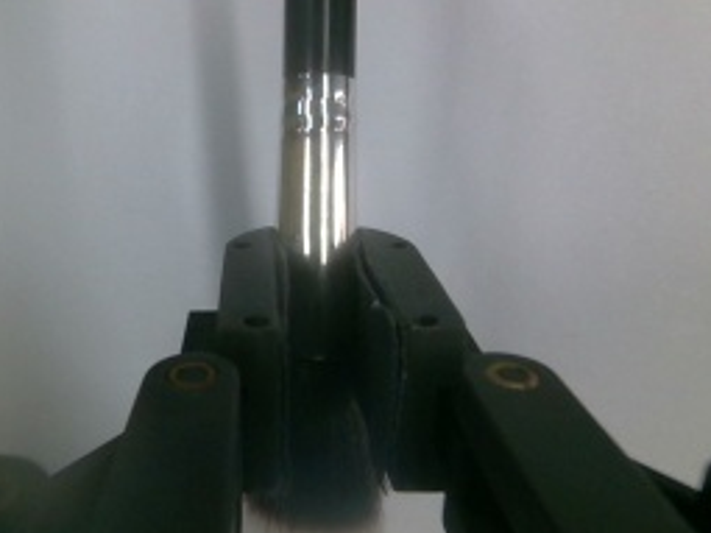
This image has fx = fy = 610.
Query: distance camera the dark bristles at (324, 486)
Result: I'd say 87 millimetres.
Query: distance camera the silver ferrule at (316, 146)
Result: I'd say 83 millimetres.
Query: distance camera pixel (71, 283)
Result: I'd say 159 millimetres.
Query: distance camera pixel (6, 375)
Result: I'd say 152 millimetres.
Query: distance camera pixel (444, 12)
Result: I'd say 188 millimetres.
